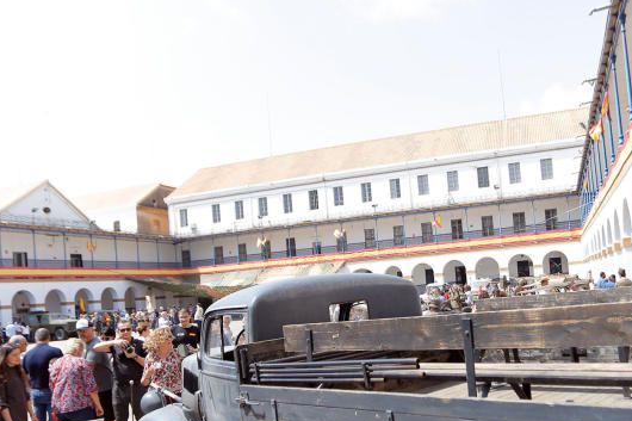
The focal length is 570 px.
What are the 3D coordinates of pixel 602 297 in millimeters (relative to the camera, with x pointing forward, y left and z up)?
(3675, -1979, -596)

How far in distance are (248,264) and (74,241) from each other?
13.4 m

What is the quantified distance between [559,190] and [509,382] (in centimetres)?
4311

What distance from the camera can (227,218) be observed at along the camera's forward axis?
5235 cm

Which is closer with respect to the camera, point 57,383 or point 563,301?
point 563,301

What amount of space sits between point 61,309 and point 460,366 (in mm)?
43684

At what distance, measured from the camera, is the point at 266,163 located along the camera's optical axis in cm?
5560

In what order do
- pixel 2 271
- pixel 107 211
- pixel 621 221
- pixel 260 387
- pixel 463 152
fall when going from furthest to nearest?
1. pixel 107 211
2. pixel 463 152
3. pixel 2 271
4. pixel 621 221
5. pixel 260 387

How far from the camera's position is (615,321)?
6.40ft

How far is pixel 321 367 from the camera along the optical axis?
3224 millimetres

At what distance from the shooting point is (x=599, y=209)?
22439 millimetres

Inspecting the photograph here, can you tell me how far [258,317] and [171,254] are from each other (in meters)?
51.5

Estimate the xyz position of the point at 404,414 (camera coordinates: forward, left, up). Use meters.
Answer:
(2.46, -0.41, -0.93)

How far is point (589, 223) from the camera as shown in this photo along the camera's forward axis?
28.5m

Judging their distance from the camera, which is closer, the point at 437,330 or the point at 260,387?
the point at 437,330

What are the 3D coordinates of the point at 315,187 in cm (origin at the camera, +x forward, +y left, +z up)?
(4952, -12, 178)

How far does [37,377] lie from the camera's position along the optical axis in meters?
7.78

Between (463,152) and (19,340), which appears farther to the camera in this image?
(463,152)

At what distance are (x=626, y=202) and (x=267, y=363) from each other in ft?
43.3

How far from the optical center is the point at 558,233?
39.6m

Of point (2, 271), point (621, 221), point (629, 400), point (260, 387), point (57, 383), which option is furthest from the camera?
point (2, 271)

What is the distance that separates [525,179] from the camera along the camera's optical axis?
4369 cm

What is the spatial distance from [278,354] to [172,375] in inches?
133
